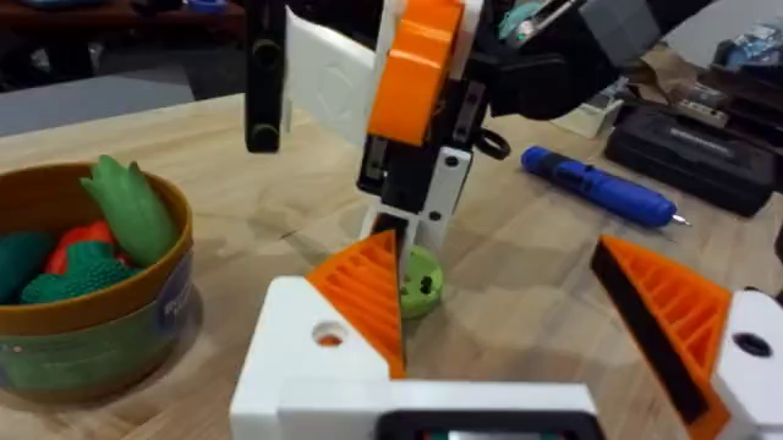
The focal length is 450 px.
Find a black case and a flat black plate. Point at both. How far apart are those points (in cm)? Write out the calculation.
Black case: pixel (697, 154), depth: about 65.1 cm
Flat black plate: pixel (264, 73), depth: about 24.0 cm
Difference in the image plane: about 52.0 cm
Depth difference = 65.1 - 24.0 = 41.1 cm
Straight-line distance = sqrt(difference in the image plane^2 + depth difference^2) = sqrt(52.0^2 + 41.1^2) = 66.3 cm
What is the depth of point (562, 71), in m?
0.26
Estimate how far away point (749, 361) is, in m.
0.09
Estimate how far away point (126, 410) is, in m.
0.27
